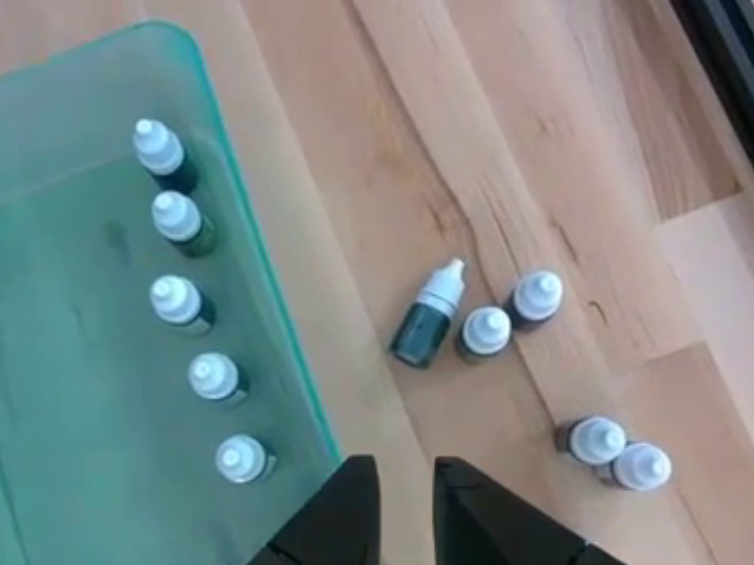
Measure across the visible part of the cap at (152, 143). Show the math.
Physical size ~ 2.2 cm
Edge pixels: (134, 125), (176, 167)
Size in pixels = sqrt((176 - 134)**2 + (167 - 125)**2) = 59 px
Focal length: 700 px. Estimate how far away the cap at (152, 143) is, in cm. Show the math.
Distance = focal length * physical size / size in pixels = 700 * 2.2 / 59 = 26.1 cm
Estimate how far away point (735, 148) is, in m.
0.307
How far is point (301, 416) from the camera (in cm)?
30.0
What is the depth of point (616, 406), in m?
0.295
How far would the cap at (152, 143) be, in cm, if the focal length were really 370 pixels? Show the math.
Distance = focal length * physical size / size in pixels = 370 * 2.2 / 59 = 13.8 cm
